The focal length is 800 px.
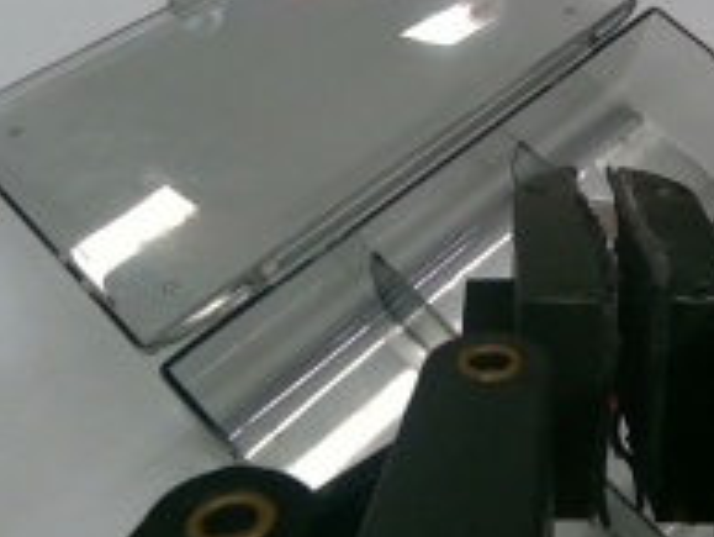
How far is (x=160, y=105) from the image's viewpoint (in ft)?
0.896

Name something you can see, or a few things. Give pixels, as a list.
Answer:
- thin clear divider (601, 179)

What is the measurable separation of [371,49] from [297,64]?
2.7 centimetres

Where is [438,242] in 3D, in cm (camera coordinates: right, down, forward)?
(2.6, -0.8, 24.5)

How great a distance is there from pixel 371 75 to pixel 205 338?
0.429ft

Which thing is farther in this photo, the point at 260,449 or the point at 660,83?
the point at 660,83

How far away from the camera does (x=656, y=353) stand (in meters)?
0.080

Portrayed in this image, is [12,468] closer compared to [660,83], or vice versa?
[12,468]

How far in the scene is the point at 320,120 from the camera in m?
0.271

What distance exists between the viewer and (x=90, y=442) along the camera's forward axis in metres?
0.224

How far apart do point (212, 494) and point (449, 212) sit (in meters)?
0.188

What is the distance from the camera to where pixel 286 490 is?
0.213 ft

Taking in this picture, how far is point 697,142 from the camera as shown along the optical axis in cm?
25.6

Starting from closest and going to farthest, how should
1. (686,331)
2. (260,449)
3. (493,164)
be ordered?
(686,331) → (260,449) → (493,164)

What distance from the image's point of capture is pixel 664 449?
0.264 feet

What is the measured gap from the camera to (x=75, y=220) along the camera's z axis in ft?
0.833

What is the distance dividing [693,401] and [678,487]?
1.0 cm

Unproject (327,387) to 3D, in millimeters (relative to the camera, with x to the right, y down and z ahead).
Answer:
(-7, 32, 228)
